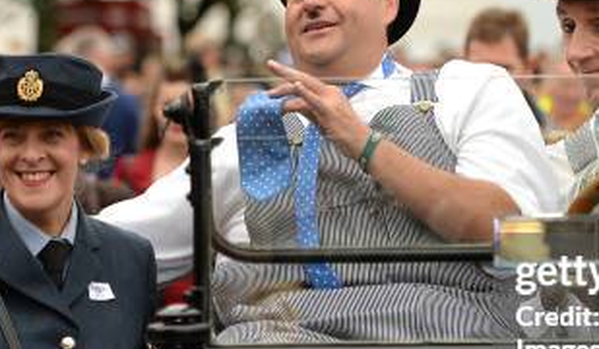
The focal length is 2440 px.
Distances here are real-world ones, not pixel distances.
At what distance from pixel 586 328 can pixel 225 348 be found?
69cm

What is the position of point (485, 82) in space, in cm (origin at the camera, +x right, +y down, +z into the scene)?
(39, -19, 509)

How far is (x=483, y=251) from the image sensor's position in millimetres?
4696

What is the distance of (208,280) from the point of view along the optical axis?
4703 millimetres

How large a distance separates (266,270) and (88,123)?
72 centimetres

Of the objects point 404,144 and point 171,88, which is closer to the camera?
point 404,144

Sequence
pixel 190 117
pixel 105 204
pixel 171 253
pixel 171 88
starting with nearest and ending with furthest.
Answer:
pixel 190 117 < pixel 171 253 < pixel 105 204 < pixel 171 88

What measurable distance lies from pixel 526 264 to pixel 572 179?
0.35m

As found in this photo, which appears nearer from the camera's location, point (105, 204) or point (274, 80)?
point (274, 80)

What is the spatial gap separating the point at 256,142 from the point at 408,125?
0.36 metres

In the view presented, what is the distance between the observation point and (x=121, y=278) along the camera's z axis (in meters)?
5.26

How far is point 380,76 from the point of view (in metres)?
5.42

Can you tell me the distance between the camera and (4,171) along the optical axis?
522 centimetres

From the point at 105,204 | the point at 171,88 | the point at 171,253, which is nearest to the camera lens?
the point at 171,253

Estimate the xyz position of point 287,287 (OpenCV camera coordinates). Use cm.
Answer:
(-2, 22, 475)

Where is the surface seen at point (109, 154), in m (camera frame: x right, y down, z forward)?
(-0.43, -0.05, 5.51)

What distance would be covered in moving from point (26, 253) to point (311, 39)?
0.82m

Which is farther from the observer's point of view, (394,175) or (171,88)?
(171,88)

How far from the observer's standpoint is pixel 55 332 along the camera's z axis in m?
5.13

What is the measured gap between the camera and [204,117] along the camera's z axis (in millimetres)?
4686

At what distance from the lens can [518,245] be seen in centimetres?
455

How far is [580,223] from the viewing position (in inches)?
179

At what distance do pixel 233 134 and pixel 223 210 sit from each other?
15cm
